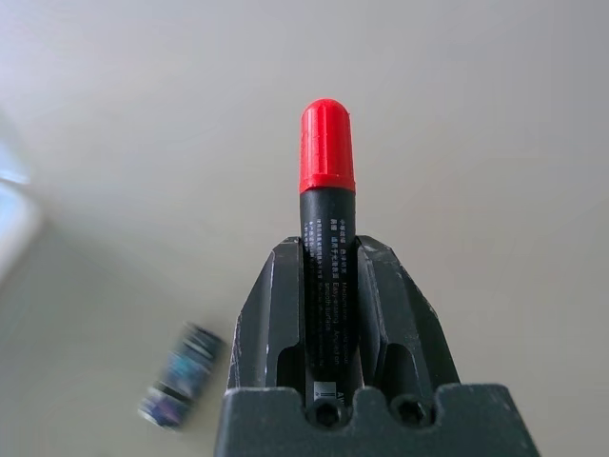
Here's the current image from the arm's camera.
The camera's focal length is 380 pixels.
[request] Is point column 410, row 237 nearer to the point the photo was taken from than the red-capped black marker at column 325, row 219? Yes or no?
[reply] no
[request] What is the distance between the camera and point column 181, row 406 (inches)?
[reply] 6.5in.
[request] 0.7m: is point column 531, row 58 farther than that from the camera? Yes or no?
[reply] no
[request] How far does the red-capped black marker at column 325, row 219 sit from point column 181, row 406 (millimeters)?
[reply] approx 115mm
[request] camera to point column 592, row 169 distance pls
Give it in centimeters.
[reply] Somewhere near 24.3cm.
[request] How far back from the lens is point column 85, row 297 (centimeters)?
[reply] Close to 19.7cm.
